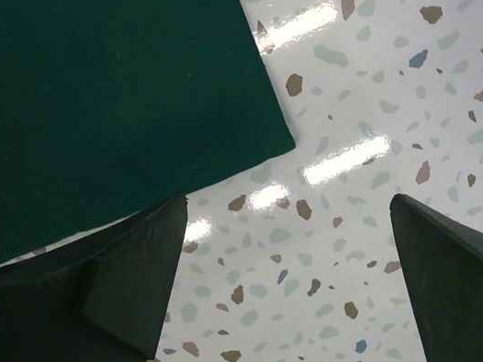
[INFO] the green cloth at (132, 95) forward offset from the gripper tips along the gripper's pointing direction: 146 mm.
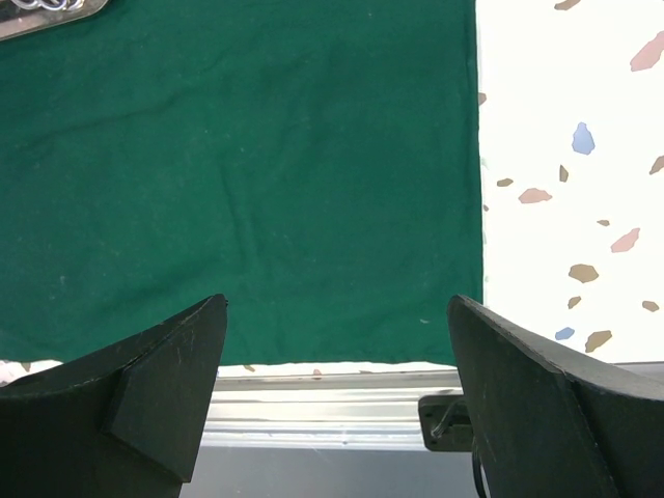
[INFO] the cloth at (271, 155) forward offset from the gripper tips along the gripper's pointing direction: 156 mm.
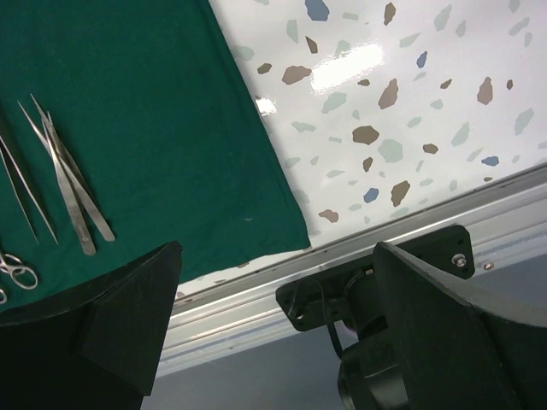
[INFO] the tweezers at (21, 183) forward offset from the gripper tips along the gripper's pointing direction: 107 mm.
